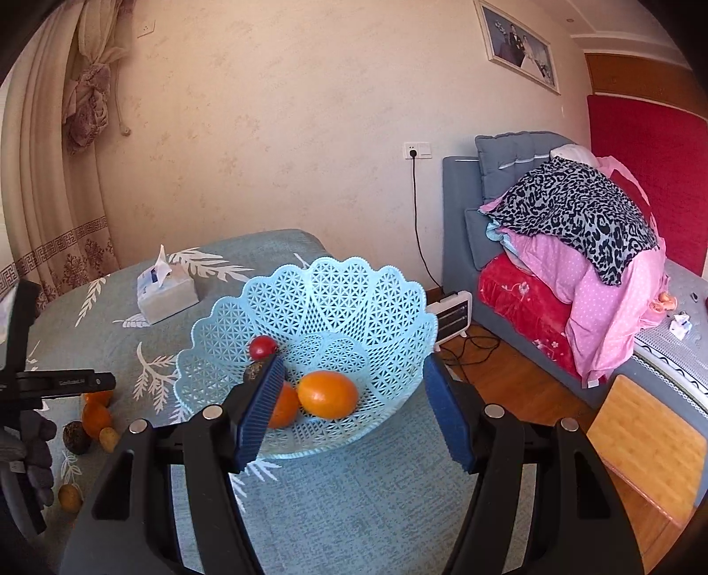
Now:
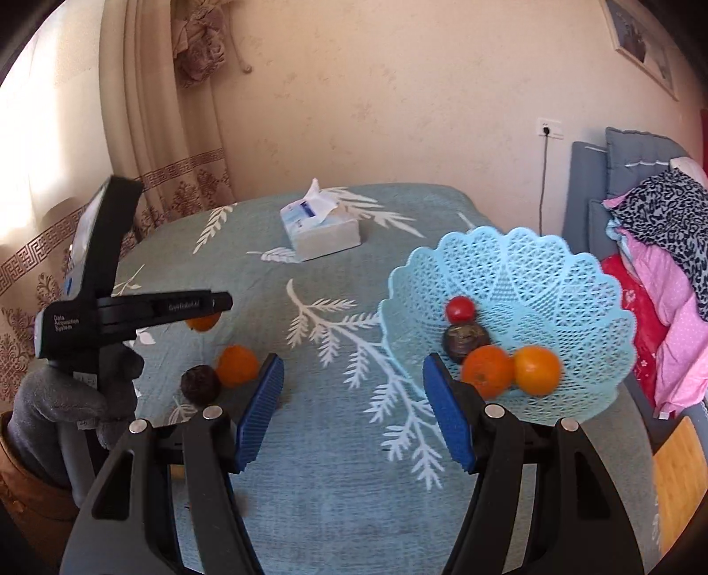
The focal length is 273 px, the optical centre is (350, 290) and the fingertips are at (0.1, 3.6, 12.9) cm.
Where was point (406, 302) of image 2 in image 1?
[211, 349]
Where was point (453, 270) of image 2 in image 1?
[260, 313]
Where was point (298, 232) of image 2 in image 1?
[142, 299]
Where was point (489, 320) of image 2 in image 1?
[295, 353]
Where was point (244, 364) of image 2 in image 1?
[101, 416]
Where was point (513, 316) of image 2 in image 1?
[320, 345]
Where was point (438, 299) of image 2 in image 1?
[246, 342]
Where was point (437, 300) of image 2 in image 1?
[245, 343]
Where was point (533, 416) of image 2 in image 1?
[320, 440]
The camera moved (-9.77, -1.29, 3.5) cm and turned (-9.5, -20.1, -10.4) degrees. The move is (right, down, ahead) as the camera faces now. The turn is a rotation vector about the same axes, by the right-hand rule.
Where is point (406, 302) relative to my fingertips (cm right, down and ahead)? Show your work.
Match in image 1: (211, 349)
Lens distortion: too large to triangulate
Depth ≈ 23.4 cm
Right of the camera = (x - centre x) × depth / focal length = (406 - 350) × 23.4 / 273 = 4.8 cm
Down from the camera = (y - centre y) × depth / focal length = (302 - 290) × 23.4 / 273 = 1.0 cm
Offset = (right, down, depth) - fingertips = (4.8, 1.0, 23.4) - (0.1, 3.6, 12.9) = (4.7, -2.6, 10.5) cm
Would closing now pinch that exact spot? no
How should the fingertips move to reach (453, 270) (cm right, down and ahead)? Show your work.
Match in image 1: (260, 313)
Lens distortion: too large to triangulate
Depth ≈ 26.3 cm
Right of the camera ≈ 10.4 cm
Down from the camera ≈ -2.0 cm
Offset = (right, down, depth) - fingertips = (10.4, -2.0, 26.3) - (0.1, 3.6, 12.9) = (10.3, -5.6, 13.4) cm
Would closing now pinch that exact spot? no
